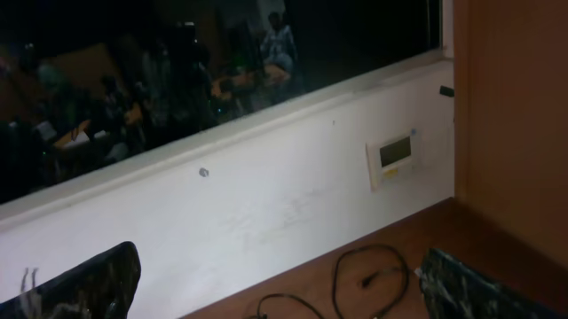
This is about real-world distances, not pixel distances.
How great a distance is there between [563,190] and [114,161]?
834 mm

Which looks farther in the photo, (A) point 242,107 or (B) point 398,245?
(B) point 398,245

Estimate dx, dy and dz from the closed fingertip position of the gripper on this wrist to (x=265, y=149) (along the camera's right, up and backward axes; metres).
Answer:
(-0.031, 0.053, -0.478)

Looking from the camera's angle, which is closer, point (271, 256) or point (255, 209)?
point (255, 209)

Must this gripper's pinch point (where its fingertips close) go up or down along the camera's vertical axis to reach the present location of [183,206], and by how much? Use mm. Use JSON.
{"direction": "down", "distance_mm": 59}

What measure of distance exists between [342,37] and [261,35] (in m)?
0.169

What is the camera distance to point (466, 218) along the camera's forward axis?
0.720m

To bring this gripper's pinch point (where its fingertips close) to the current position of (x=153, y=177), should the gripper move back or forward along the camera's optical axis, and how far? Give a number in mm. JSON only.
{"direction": "forward", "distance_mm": 434}

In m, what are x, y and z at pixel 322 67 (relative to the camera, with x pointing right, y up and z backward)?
(0.086, 0.190, -0.603)

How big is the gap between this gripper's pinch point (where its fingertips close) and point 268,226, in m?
0.568

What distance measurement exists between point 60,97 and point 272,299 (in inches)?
23.09

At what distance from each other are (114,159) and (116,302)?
1.797 feet

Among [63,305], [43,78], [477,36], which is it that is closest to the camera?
[63,305]

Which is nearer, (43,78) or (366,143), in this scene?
(43,78)

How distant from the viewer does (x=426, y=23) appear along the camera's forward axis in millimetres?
629

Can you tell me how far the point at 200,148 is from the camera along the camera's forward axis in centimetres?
54.5

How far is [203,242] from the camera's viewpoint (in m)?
0.615

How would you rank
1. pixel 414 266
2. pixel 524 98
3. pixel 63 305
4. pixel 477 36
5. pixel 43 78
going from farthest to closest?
pixel 414 266 > pixel 477 36 > pixel 524 98 > pixel 43 78 > pixel 63 305

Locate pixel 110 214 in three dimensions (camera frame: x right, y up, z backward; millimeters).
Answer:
(-318, -105, -532)

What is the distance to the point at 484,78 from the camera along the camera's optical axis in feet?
1.935

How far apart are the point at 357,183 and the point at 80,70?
59.3cm

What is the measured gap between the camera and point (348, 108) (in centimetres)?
58.9

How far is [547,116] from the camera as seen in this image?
1.633 ft

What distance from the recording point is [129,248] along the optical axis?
3.53 inches

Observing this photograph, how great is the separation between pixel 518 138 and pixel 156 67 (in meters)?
0.705

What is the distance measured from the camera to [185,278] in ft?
2.094

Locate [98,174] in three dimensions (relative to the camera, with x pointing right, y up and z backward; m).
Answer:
(-0.339, -0.029, -0.531)
